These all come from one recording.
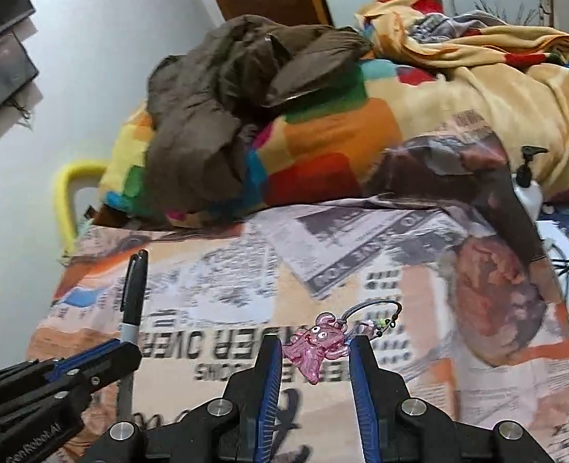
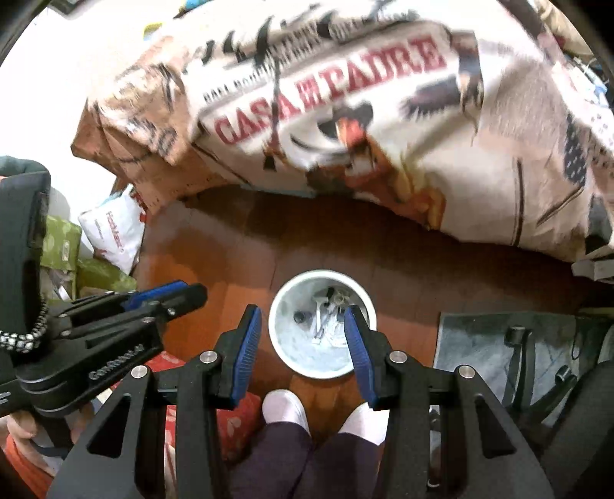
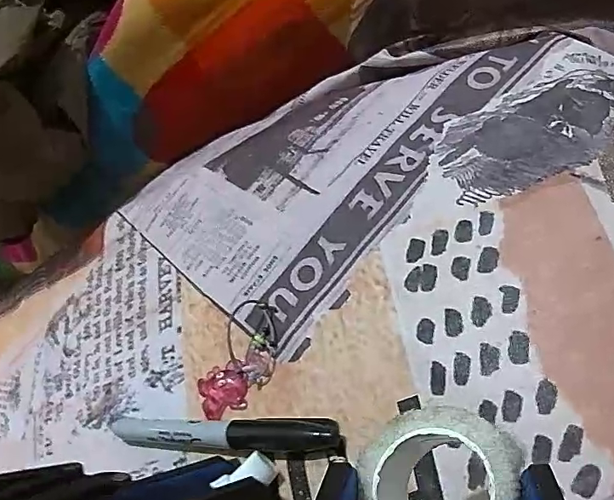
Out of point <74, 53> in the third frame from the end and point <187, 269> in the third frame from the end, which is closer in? Point <187, 269> in the third frame from the end
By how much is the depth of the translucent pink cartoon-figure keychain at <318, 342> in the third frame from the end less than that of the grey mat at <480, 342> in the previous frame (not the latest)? 29.3 centimetres
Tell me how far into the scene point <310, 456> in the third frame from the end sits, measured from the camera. About 26.5 centimetres
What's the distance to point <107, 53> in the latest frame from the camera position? About 36.4 centimetres
